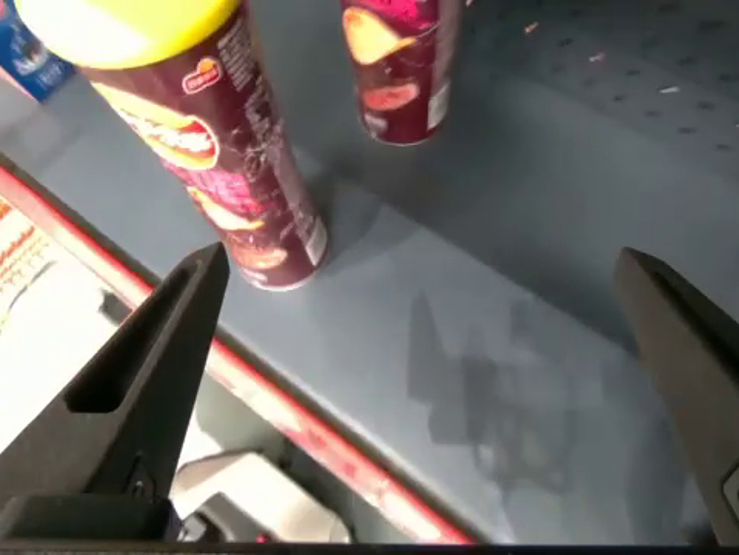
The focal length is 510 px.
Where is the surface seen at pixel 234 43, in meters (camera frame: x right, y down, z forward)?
(-0.044, -0.077, 0.166)

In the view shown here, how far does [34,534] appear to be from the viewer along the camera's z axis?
0.199 ft

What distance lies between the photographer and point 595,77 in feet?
1.198

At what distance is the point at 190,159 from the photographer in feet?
0.653

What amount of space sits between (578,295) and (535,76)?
0.185 metres

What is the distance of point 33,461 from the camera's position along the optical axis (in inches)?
2.74

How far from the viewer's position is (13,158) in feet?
1.425

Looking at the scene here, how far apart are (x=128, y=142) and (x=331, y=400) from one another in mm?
284

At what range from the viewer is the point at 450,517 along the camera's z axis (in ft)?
0.944

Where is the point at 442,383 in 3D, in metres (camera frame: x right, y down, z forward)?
(0.047, 0.067, 0.318)

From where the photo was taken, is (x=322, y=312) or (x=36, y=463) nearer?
(x=36, y=463)

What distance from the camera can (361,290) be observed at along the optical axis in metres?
0.349

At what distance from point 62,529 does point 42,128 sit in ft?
1.590

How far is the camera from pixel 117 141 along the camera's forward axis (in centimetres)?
43.1

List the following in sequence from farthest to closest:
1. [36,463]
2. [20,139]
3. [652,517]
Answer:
[20,139], [652,517], [36,463]

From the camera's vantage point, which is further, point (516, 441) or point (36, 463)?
point (516, 441)

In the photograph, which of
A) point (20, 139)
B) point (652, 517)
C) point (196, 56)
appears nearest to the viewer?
point (196, 56)

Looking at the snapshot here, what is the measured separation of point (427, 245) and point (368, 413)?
122 mm

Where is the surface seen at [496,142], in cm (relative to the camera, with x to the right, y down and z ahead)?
(9.7, -10.2, 37.8)

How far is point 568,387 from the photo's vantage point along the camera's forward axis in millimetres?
306

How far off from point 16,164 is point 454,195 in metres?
0.366

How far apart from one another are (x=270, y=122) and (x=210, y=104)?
34 mm

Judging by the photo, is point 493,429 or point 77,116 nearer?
point 493,429
